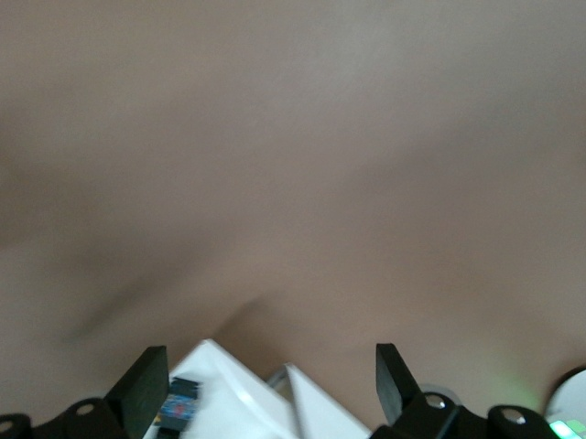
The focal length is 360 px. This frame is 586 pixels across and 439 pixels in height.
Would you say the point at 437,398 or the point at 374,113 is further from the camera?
the point at 374,113

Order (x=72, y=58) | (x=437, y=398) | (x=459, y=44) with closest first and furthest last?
(x=437, y=398), (x=72, y=58), (x=459, y=44)

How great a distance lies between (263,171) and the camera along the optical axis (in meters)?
0.434

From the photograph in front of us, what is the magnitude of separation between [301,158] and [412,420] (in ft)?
1.206

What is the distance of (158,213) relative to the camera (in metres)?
0.424

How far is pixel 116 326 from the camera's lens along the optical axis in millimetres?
441

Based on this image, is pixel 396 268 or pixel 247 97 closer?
pixel 247 97

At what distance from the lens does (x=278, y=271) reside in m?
0.462

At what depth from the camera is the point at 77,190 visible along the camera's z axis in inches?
15.88

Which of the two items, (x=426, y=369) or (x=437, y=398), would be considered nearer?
(x=437, y=398)

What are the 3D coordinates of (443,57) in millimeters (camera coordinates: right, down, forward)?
(186, -206, 440)

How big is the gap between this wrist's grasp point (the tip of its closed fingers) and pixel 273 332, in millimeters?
327

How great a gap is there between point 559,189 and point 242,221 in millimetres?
453

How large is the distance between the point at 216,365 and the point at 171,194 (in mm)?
203

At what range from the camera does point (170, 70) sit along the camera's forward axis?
39.5cm

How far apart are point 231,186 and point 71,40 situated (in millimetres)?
227

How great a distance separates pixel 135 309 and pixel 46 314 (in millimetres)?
102

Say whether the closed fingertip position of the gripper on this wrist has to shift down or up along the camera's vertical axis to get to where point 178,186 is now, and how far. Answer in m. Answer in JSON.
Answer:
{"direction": "up", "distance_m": 0.101}

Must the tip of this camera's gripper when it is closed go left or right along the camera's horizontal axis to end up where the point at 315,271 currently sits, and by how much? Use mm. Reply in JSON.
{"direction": "right", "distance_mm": 38}

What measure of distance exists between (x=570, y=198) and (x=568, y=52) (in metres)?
0.200

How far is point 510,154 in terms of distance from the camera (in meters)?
0.481

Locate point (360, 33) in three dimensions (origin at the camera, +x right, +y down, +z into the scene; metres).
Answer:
(0.078, -0.224, 0.420)

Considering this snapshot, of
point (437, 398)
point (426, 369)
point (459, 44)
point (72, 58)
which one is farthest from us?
point (426, 369)

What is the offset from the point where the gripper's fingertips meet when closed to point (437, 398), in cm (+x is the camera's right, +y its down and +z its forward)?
(5.3, -0.7, -6.0)

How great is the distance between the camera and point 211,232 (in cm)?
43.8

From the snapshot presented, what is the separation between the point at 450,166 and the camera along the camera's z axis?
0.471 metres

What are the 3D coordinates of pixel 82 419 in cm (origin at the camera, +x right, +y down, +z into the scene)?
(-6.0, 5.6, 9.9)
